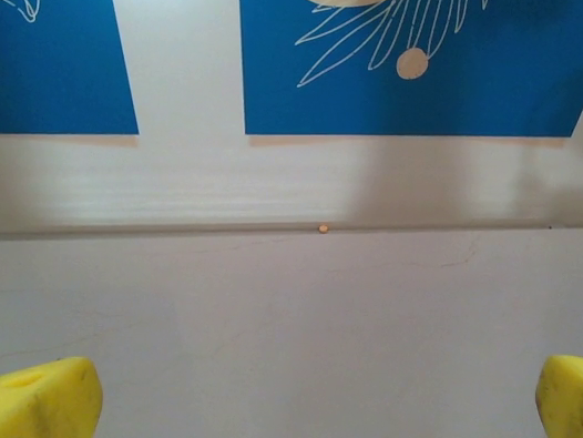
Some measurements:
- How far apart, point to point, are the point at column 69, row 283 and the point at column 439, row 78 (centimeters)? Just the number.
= 47.9
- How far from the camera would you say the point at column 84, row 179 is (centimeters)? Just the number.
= 54.6
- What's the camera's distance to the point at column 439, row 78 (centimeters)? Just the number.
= 48.9
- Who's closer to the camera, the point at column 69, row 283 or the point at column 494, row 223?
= point at column 69, row 283
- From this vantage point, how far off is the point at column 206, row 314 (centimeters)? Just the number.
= 46.5
